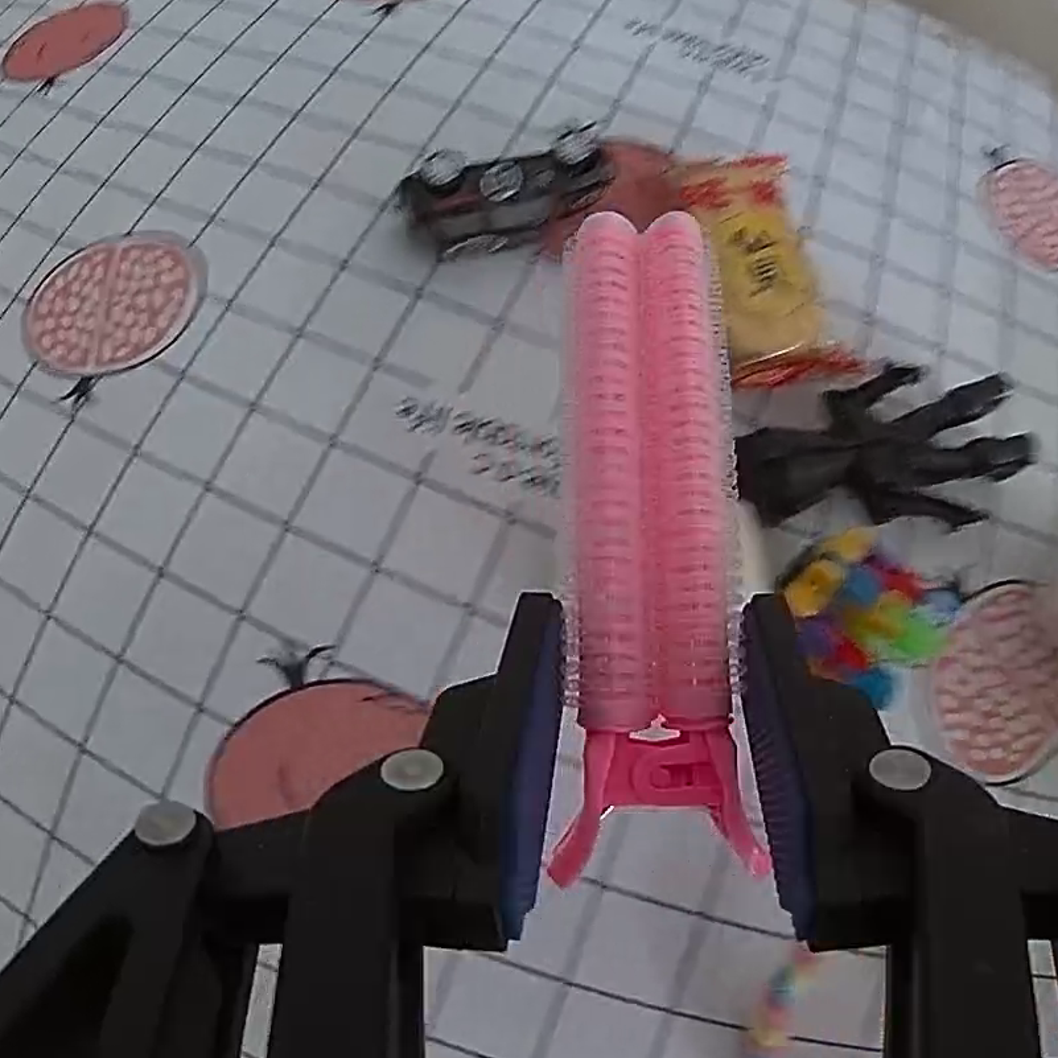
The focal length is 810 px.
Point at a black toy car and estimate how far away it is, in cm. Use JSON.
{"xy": [497, 204], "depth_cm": 25.0}
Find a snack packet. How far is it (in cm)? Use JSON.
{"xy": [768, 287], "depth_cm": 25.2}
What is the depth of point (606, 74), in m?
0.327
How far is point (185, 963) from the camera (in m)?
0.052
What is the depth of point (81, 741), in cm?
17.5
